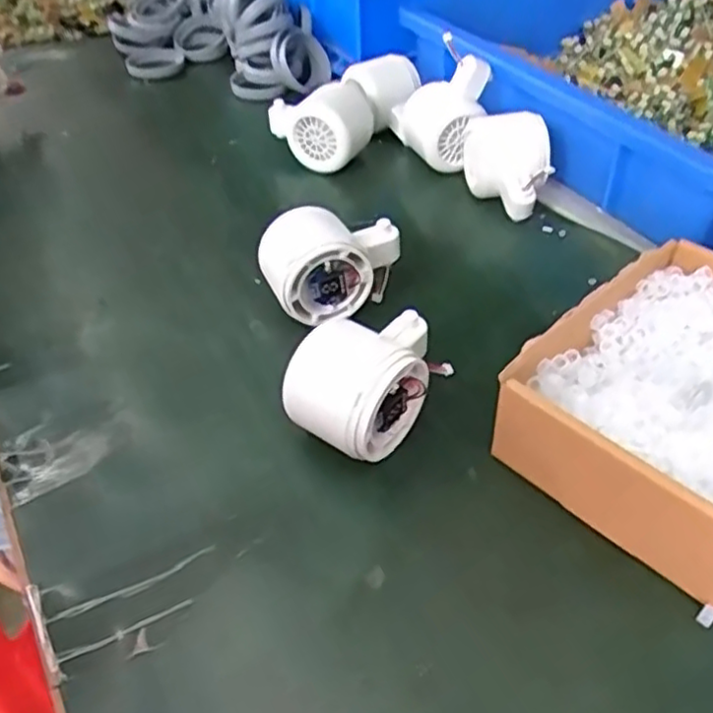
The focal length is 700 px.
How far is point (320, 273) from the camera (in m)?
0.407
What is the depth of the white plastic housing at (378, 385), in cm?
35.2
